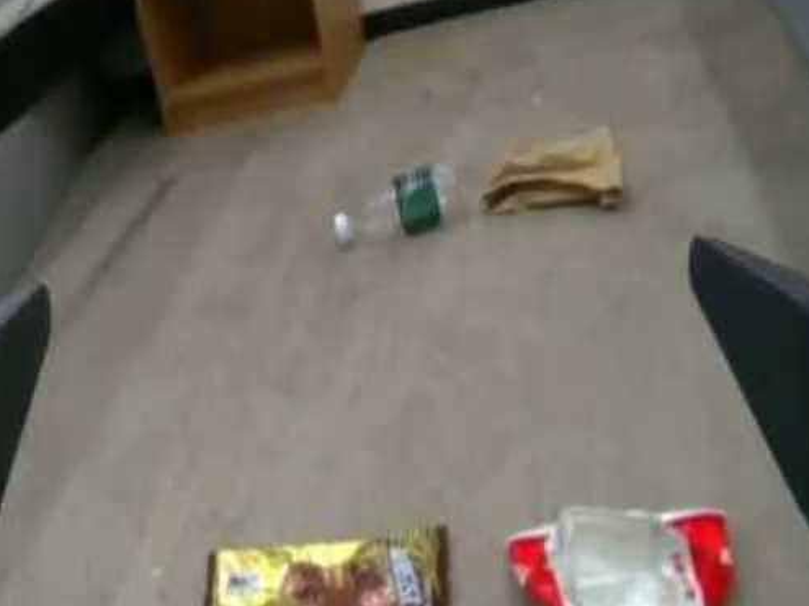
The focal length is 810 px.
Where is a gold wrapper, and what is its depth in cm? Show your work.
Position in the image: (327, 585)
Opposite edges: (205, 602), (447, 574)
Apparent size = √((447 - 205)² + (602 - 574)²) = 244 px
Real size ≈ 20.5 cm
Depth = focal length × real size / apparent size = 810 × 20.5 / 244 = 68.1 cm
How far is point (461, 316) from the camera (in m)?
0.944
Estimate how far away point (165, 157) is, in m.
1.676
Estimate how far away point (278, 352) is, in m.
0.991
